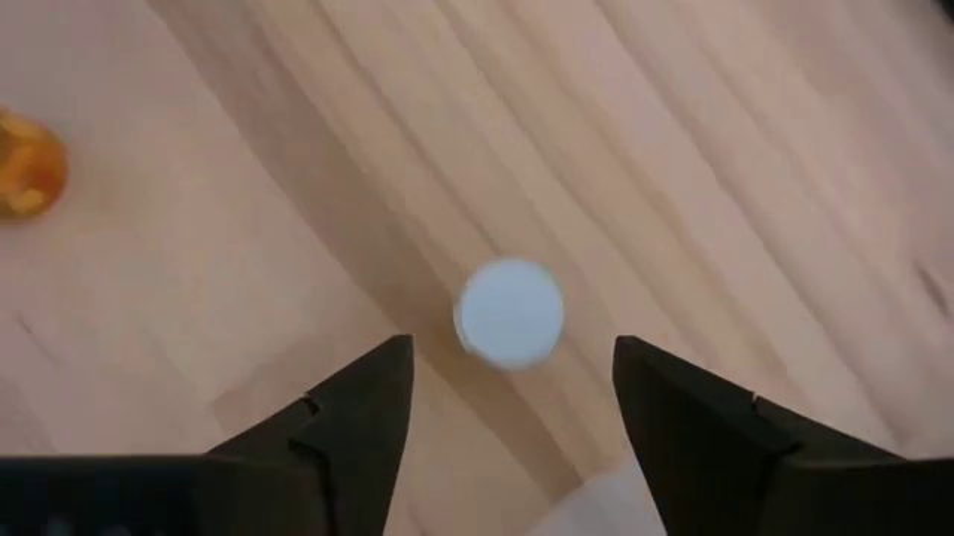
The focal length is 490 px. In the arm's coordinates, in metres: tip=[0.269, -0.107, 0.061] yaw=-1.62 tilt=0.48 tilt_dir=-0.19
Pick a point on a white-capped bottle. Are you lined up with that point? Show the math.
White-capped bottle: at (507, 314)
Going straight down, the gripper lands at: (515, 353)
Gap right in the image ~ -0.002 m
Gap up in the image ~ 0.009 m
Image right, in the arm's axes = (cos(yaw), sin(yaw)) = (cos(-1.62), sin(-1.62)) = (-0.049, -0.999)
Image up, in the arm's axes = (-sin(yaw), cos(yaw)) = (0.999, -0.049)
Move = gap right * image right + gap up * image up = -0.002 * (-0.049, -0.999) + 0.009 * (0.999, -0.049) = (0.009, 0.002) m
Goal = tip + move = (0.269, -0.107) + (0.009, 0.002) = (0.278, -0.105) m
Distance to move = sqrt(0.009**2 + 0.002**2) = 0.009 m
Lined up (within 0.02 m)? 0.009 < 0.02, so yes
